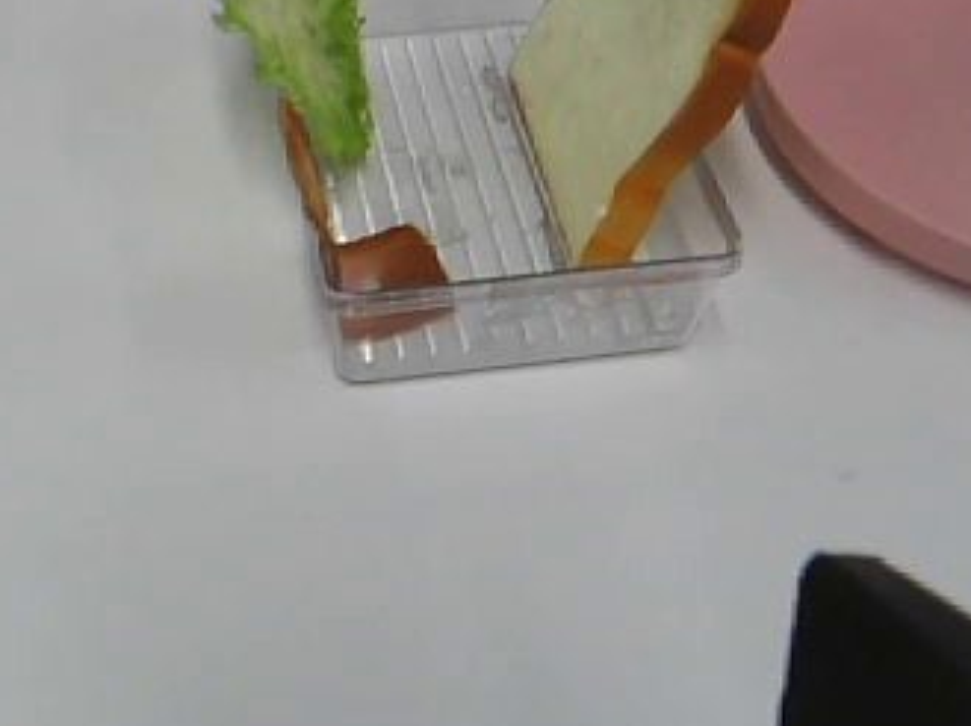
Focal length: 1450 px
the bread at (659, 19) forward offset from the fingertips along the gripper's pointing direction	367 mm
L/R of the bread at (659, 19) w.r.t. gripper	right
